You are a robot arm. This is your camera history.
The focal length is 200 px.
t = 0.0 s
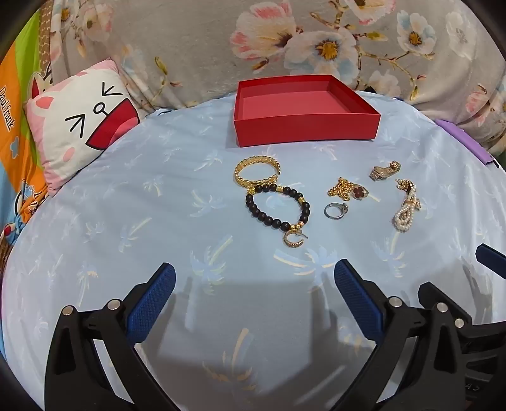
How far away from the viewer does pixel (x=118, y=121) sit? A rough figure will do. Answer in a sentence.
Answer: The camera is separated from pixel (x=118, y=121) by 16 in.
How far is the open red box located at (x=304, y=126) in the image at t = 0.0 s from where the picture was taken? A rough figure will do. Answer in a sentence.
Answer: Along the camera's viewing axis, the open red box located at (x=304, y=126) in the image at t = 0.0 s is 11 in out.
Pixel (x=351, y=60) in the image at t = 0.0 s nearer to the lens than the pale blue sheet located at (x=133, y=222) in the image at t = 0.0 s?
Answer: No.
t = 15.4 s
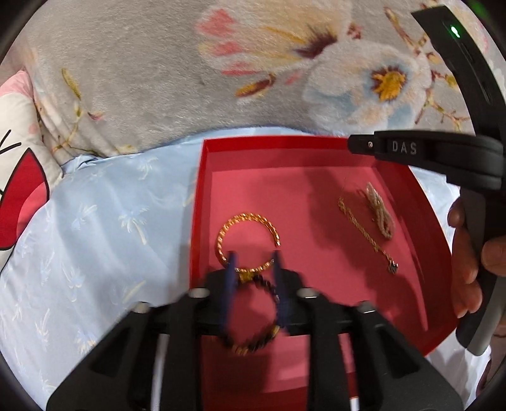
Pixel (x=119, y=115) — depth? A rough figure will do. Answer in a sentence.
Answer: In this image, the depth of pixel (x=119, y=115) is roughly 9 in.
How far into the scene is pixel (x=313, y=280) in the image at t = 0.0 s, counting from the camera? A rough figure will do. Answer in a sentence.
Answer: The camera depth at pixel (x=313, y=280) in the image at t = 0.0 s is 5 in.
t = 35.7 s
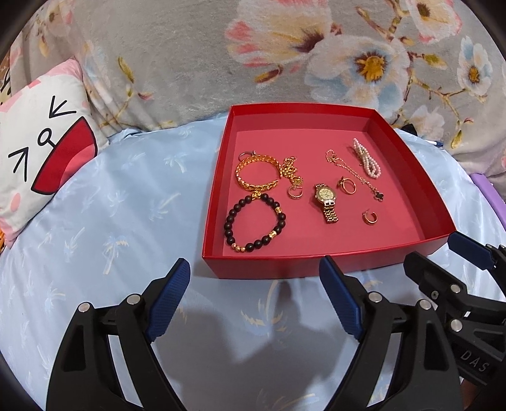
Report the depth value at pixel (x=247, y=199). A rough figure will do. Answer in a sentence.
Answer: From where the picture was taken, pixel (x=247, y=199) is about 8 in away.
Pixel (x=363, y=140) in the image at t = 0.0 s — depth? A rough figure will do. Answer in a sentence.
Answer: Relative to the camera, pixel (x=363, y=140) in the image at t = 0.0 s sits at a depth of 11 in.
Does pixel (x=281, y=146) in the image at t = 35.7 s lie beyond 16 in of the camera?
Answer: No.
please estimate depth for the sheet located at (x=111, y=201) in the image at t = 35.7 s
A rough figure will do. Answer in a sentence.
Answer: The z-distance from the camera to the sheet located at (x=111, y=201) in the image at t = 35.7 s is 9 in.
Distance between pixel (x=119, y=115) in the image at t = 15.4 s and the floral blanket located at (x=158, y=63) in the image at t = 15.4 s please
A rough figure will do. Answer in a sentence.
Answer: Pixel (x=119, y=115) in the image at t = 15.4 s and the floral blanket located at (x=158, y=63) in the image at t = 15.4 s are 4 in apart.
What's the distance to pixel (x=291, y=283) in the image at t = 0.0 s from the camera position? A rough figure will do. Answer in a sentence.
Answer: The estimated depth of pixel (x=291, y=283) in the image at t = 0.0 s from the camera is 5 in.
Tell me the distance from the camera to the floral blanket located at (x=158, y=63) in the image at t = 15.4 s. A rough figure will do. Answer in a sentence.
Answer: The estimated depth of the floral blanket located at (x=158, y=63) in the image at t = 15.4 s from the camera is 7 in.
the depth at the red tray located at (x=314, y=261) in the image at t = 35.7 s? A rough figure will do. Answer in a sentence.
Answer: The camera is separated from the red tray located at (x=314, y=261) in the image at t = 35.7 s by 5 in.
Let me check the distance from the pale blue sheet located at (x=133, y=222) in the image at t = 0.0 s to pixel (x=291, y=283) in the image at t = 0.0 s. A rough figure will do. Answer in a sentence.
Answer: Pixel (x=291, y=283) in the image at t = 0.0 s lies at a distance from the pale blue sheet located at (x=133, y=222) in the image at t = 0.0 s of about 7 in.
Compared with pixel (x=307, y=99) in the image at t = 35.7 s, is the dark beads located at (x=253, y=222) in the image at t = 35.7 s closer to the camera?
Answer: Yes.
